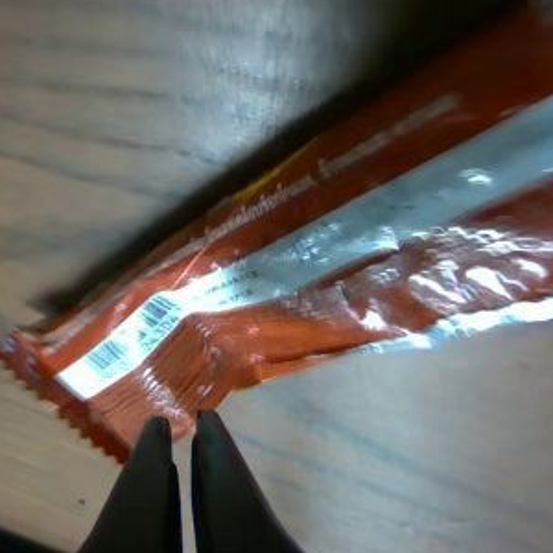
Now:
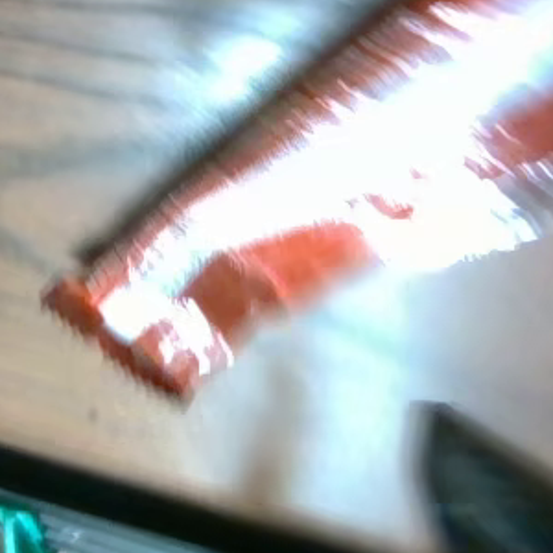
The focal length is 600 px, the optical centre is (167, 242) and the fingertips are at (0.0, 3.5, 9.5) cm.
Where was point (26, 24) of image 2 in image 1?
[12, 104]
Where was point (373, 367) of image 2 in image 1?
[378, 474]
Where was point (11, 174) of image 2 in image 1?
out of view
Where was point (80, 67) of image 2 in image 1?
[65, 149]
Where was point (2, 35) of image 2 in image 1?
out of view
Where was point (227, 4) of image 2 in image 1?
[214, 90]
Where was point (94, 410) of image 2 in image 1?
[83, 500]
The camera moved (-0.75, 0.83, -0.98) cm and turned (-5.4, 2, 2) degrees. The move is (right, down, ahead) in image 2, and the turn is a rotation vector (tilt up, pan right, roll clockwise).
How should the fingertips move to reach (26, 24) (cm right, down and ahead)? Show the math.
Match in image 1: (12, 104)
Lens distortion: small
Without the rotation = (12, 104) rotated by (5.4, -2, -2) degrees = (-21, 47)
Disparity in x = -21 - 26 = -47 px
Pixels from centre = -21 - 167 = -188 px
Depth = (focal length * move right - pixels from centre * move ahead) / disparity = (600 * (-0.75) - (-188) * (-0.98)) / (-47) = (-450 - 184.24) / (-47) = -634.24 / (-47) = 13.5 cm
Right of the camera = (x - centre x) * depth / focal length = (26 - 167) * 13.5 / 600 = -3.2 cm
Down from the camera = (y - centre y) * depth / focal length = (24 - 242) * 13.5 / 600 = -4.9 cm
From the fingertips = (right, down, depth) - fingertips = (-3.2, -4.9, 13.5) - (0.0, 3.5, 9.5) = (-3.2, -8.4, 4.0) cm
Between the fingers? no
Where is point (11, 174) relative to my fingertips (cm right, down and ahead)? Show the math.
Match in image 1: out of view, so can't triangulate
Depth by eye ≈ 16.4 cm
Right of the camera = (x - centre x) * depth / focal length = (11 - 167) * 16.4 / 600 = -4.3 cm
Down from the camera = (y - centre y) * depth / focal length = (174 - 242) * 16.4 / 600 = -1.9 cm
From the fingertips = (right, down, depth) - fingertips = (-4.3, -1.9, 16.4) - (0.0, 3.5, 9.5) = (-4.3, -5.4, 6.9) cm
Between the fingers? no
